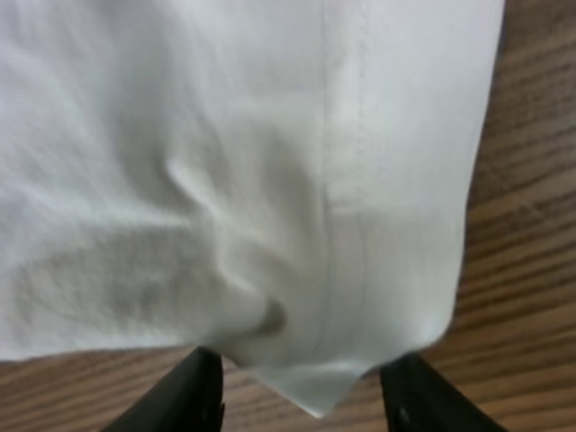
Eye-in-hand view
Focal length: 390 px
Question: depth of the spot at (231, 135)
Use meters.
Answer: 0.077 meters

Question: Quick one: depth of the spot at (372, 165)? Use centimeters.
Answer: 7.5 centimeters

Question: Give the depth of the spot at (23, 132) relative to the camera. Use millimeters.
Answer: 87 millimeters

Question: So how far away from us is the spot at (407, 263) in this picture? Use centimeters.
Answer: 8.2 centimeters

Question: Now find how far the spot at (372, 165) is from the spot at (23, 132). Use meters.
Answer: 0.075 meters

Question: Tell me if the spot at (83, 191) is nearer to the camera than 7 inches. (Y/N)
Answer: Y

